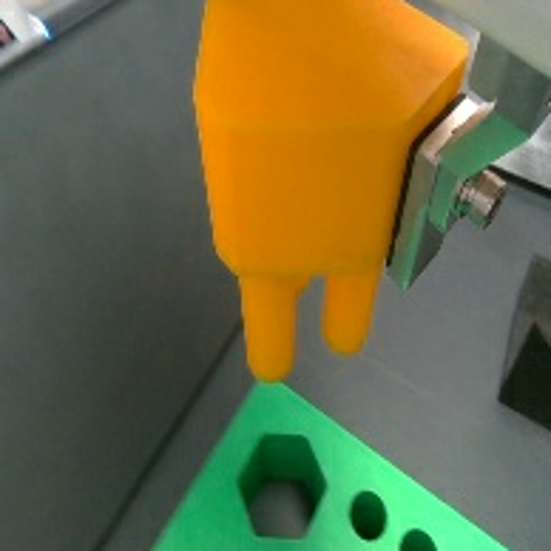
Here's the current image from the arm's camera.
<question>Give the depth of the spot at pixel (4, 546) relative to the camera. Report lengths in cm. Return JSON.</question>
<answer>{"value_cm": 26.3}</answer>
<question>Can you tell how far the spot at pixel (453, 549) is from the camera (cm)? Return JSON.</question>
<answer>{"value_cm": 24.5}</answer>
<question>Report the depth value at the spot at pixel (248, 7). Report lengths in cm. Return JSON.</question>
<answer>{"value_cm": 11.5}</answer>
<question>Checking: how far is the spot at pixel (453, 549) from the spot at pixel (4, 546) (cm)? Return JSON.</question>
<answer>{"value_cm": 25.5}</answer>
